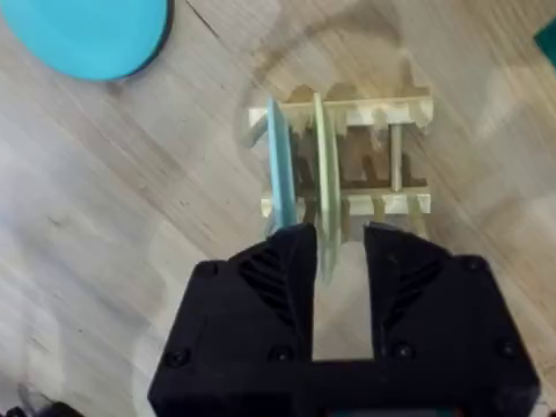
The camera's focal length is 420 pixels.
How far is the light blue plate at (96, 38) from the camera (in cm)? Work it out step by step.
Physical size: about 9.9 cm
Edges: (21, 39), (163, 39)
Size in pixels = 163 - 21 = 142 px
Distance = focal length * physical size / size in pixels = 420 * 9.9 / 142 = 29.3 cm
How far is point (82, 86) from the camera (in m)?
0.305
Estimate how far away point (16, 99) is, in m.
0.311
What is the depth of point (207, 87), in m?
0.301
